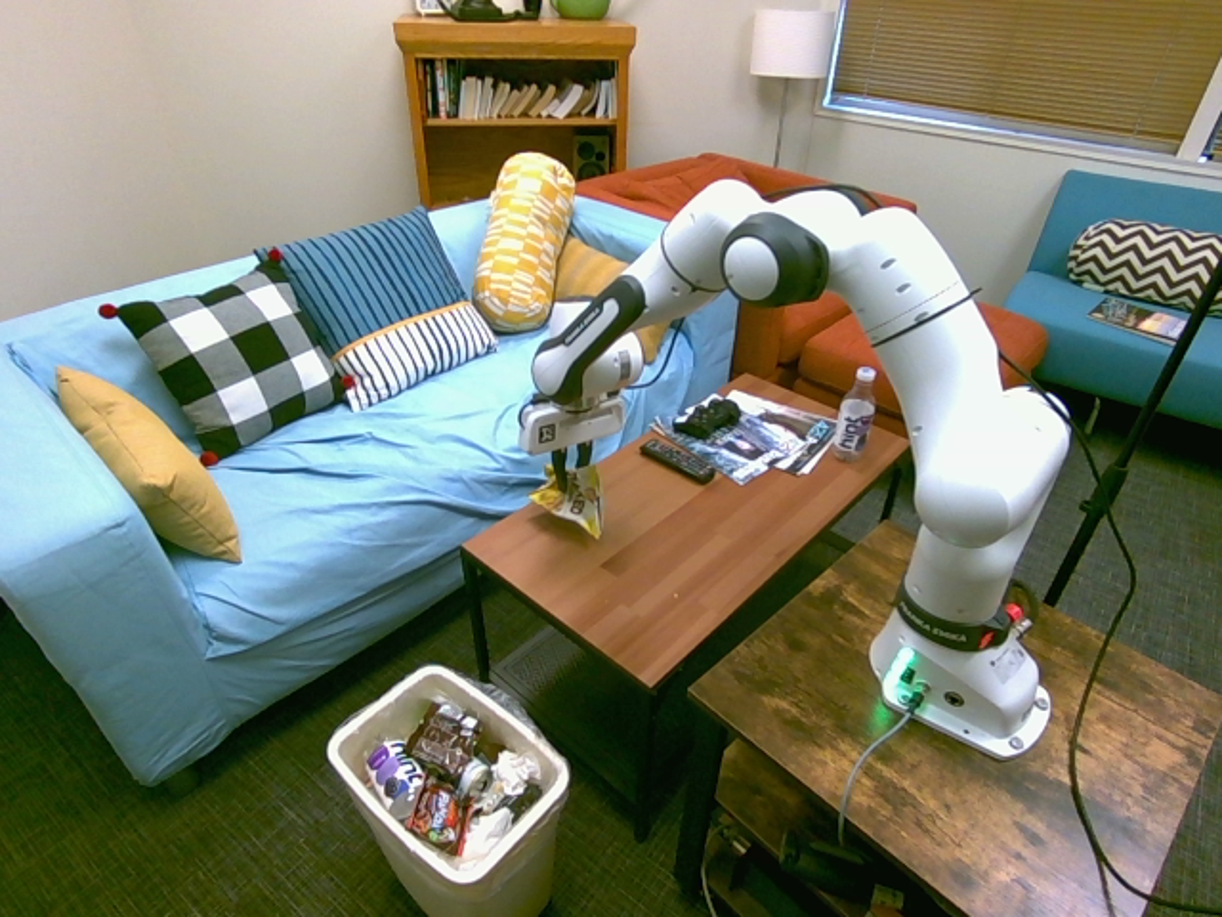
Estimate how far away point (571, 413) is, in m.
1.265
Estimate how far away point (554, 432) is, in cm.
126.9
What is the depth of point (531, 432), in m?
1.240
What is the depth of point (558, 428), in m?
1.270
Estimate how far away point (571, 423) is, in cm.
128.6
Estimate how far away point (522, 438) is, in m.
1.256
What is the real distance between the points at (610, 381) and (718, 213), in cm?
32.5
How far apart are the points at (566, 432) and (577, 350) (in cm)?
25.1
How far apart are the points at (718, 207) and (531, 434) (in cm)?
50.4
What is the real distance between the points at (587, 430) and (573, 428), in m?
0.029
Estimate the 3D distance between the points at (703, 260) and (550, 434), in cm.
44.8
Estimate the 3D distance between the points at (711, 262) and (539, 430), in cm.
44.6
